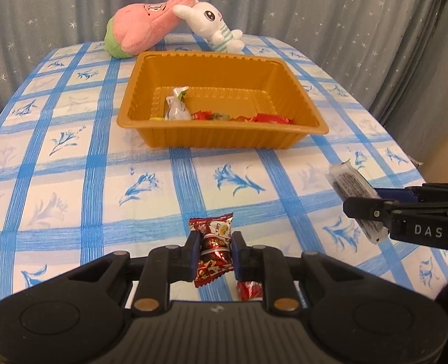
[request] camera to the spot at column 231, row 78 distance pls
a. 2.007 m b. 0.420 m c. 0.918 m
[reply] b. 0.420 m
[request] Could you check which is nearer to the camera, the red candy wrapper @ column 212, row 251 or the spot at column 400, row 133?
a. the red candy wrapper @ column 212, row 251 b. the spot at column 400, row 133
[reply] a. the red candy wrapper @ column 212, row 251
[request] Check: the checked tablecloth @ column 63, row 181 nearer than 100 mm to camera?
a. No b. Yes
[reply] a. No
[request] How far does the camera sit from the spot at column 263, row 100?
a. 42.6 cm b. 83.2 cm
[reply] a. 42.6 cm
